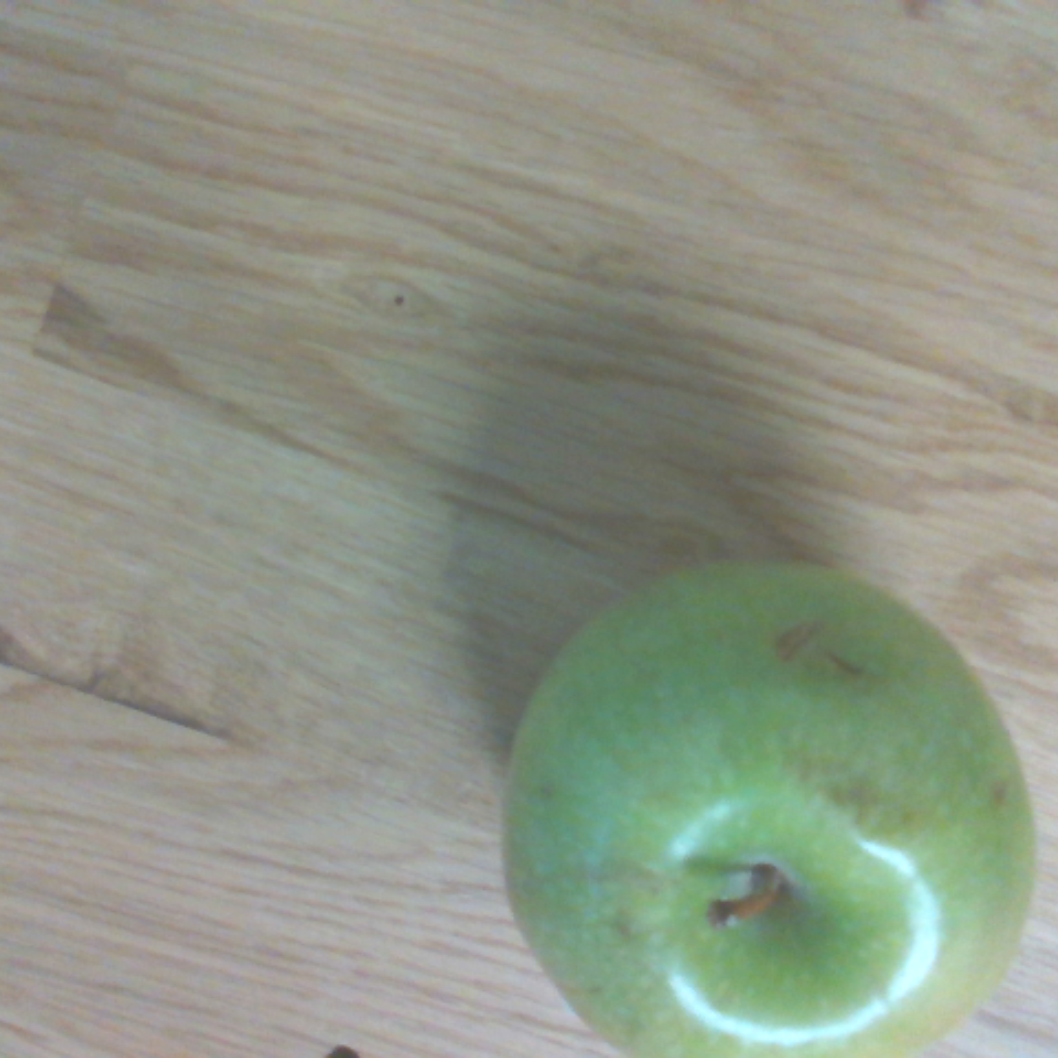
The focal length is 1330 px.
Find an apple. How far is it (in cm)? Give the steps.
Location: (772, 821)
Endpoints: (505, 811), (1030, 811)
Span in pixels = 1030 − 505 = 525 px
True span ≈ 6.9 cm
Distance from the camera = focal length × true span ÷ span in pixels = 1330 × 6.9 ÷ 525 = 17.5 cm
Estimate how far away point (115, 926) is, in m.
0.230
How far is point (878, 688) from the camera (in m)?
0.169
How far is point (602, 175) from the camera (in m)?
0.218
